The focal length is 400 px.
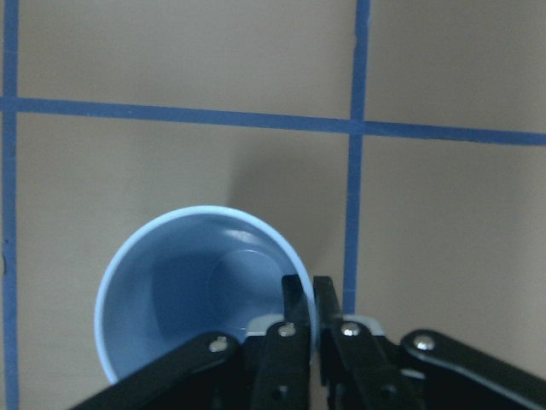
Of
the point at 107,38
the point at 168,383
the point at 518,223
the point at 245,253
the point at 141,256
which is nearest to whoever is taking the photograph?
the point at 168,383

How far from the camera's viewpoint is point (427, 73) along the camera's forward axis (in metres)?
0.283

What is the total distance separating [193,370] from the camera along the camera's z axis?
9.6cm

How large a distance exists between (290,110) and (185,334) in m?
0.162

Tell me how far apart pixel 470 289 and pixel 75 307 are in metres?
0.287

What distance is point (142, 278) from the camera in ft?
0.584

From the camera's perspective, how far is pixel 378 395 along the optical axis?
0.261ft

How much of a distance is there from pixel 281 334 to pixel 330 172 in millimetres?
186

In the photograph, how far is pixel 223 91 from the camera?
277 millimetres

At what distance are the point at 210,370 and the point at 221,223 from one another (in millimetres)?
99

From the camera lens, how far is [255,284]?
246 millimetres

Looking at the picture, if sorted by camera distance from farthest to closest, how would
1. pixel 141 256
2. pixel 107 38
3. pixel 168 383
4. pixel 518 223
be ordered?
1. pixel 518 223
2. pixel 107 38
3. pixel 141 256
4. pixel 168 383

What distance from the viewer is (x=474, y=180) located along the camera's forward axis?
0.290 meters

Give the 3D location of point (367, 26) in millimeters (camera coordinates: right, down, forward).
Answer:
(61, -124, 278)

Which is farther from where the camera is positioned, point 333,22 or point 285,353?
point 333,22

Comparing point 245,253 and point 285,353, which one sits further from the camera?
point 245,253

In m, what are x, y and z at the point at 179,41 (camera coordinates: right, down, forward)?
(-0.069, -0.111, 0.273)

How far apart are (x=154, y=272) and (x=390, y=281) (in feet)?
0.578

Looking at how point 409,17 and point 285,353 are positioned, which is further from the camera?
point 409,17

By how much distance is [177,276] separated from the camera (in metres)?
0.208

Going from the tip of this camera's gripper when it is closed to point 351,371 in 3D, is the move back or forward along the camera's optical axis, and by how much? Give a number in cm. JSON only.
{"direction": "back", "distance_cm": 6.5}

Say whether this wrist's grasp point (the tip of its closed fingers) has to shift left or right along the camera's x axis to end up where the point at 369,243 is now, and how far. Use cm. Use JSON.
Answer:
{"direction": "right", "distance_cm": 5.4}

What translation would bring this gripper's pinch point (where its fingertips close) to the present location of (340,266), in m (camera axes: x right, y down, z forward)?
(0.033, 0.006, 0.130)

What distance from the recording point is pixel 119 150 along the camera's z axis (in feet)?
0.908

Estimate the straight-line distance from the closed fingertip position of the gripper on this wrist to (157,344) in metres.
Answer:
0.075

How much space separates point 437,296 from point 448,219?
58 millimetres

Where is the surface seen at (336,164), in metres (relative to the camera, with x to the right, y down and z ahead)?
(0.040, -0.028, 0.284)
